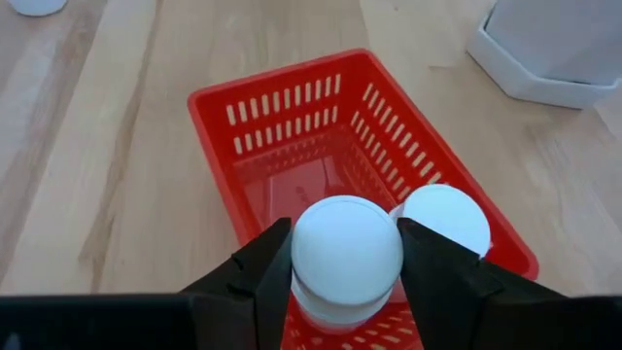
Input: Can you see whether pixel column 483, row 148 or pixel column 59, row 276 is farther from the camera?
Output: pixel column 483, row 148
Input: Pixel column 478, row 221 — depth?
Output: 13.0 cm
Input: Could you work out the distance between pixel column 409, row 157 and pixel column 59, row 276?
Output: 20.0 cm
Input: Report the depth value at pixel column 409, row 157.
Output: 18.0 cm
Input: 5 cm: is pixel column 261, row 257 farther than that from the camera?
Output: yep
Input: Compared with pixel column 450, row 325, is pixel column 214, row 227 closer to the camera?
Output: nope
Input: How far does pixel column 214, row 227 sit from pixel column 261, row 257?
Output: 12.1 cm
